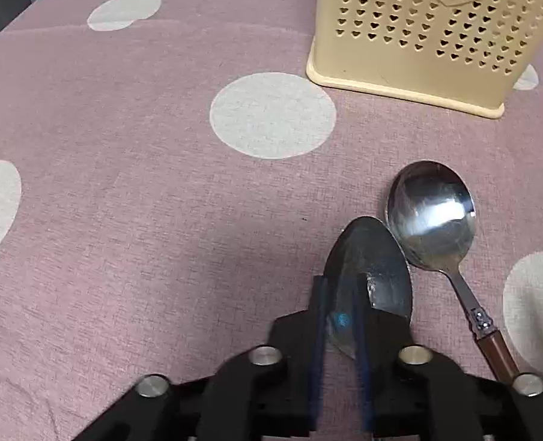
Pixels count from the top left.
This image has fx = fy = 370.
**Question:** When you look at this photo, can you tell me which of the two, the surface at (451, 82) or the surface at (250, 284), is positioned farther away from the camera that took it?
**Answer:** It would be the surface at (451, 82).

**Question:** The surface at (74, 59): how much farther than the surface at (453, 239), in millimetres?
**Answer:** Looks like 90mm.

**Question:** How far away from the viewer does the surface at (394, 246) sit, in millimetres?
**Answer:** 135mm from the camera.

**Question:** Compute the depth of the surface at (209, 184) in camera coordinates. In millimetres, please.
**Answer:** I'd say 176mm.

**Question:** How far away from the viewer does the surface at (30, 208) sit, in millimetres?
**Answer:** Close to 170mm.

